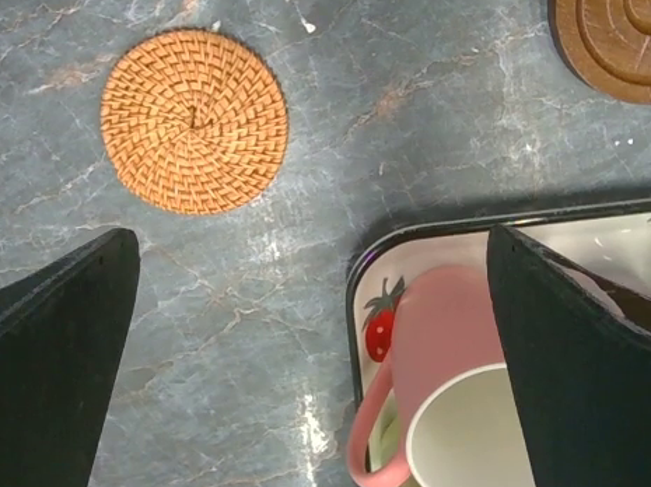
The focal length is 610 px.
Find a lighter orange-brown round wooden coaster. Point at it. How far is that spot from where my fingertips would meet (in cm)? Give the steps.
Where the fingertips would meet: pixel (309, 239), depth ≈ 14.9 cm
Lighter orange-brown round wooden coaster: pixel (195, 111), depth ≈ 31.1 cm
Forward = object depth - fingertip depth = 31.1 - 14.9 = 16.2 cm
Right of the fingertips ≈ -6.1 cm
Down from the fingertips ≈ -4.5 cm
Distance = sqrt(forward^2 + right^2 + down^2) = sqrt(16.2^2 + (-6.1)^2 + (-4.5)^2) = 17.9 cm
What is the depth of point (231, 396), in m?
0.378
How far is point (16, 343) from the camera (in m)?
0.088
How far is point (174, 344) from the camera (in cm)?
36.4
